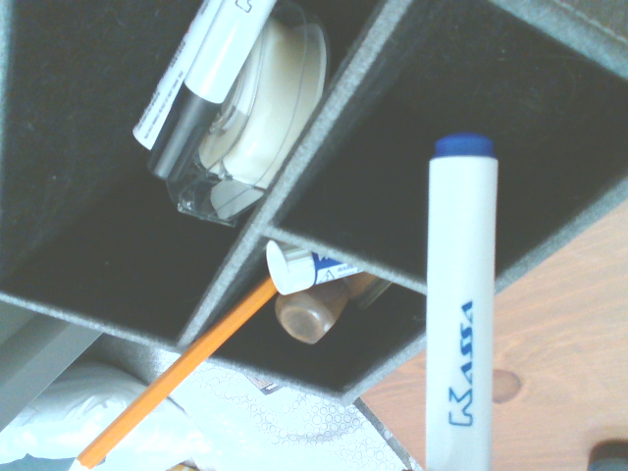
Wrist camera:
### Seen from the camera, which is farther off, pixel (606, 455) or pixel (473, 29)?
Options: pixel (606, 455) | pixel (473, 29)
pixel (606, 455)

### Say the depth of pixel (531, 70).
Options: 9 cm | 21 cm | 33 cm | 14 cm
21 cm

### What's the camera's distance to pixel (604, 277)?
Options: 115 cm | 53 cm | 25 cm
25 cm

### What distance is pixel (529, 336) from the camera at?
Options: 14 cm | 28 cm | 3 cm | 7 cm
28 cm

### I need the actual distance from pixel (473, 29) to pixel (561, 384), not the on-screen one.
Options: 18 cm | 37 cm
18 cm

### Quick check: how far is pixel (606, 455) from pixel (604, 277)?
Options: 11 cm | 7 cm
11 cm

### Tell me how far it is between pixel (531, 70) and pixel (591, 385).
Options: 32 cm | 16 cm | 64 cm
16 cm

